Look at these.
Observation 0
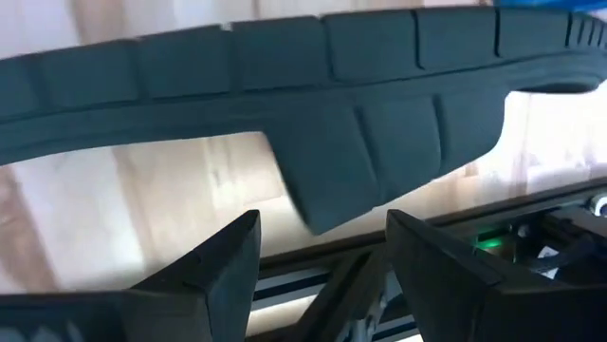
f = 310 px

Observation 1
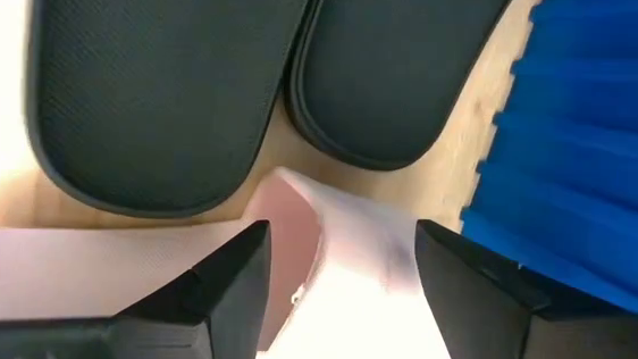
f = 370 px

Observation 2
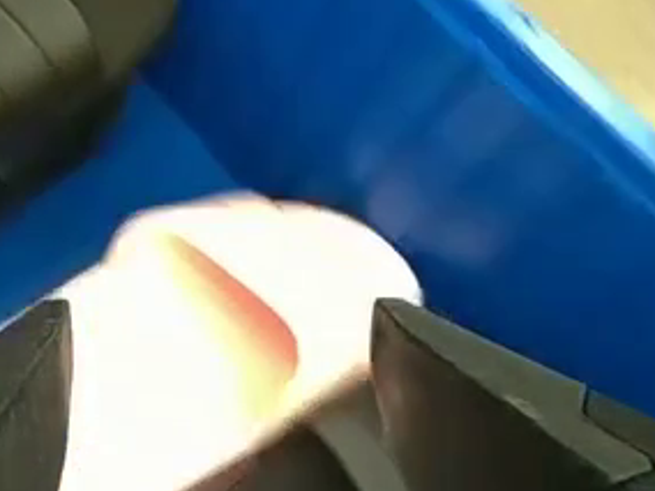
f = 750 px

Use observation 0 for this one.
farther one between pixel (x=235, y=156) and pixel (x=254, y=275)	Pixel (x=235, y=156)
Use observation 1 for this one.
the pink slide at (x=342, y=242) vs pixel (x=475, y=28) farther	Pixel (x=475, y=28)
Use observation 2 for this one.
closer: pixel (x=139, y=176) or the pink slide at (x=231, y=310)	The pink slide at (x=231, y=310)
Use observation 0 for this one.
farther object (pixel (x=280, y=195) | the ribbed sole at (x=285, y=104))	Pixel (x=280, y=195)
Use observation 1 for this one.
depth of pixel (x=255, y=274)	8.3 centimetres
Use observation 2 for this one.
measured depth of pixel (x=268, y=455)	29.8 centimetres
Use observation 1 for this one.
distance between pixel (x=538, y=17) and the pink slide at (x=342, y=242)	19.2 centimetres
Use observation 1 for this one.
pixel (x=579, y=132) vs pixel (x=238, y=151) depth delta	2.7 centimetres
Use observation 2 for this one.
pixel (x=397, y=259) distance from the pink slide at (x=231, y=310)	10.7 centimetres
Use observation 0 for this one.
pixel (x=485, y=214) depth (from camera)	21.0 centimetres
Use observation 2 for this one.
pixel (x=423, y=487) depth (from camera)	9.6 centimetres
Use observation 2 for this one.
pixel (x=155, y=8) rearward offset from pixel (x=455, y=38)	5.3 centimetres
